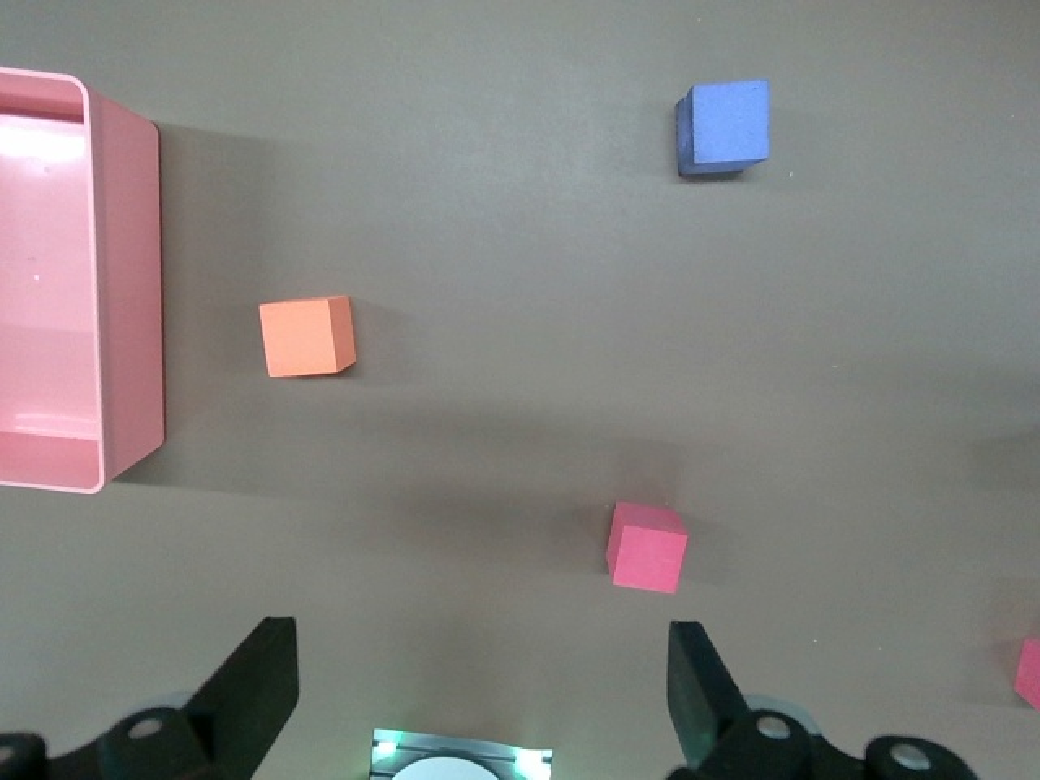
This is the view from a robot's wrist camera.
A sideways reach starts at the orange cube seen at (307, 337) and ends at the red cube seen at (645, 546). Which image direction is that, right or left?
right
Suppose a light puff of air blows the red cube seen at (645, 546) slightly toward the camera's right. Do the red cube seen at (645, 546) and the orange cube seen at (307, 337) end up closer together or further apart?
further apart
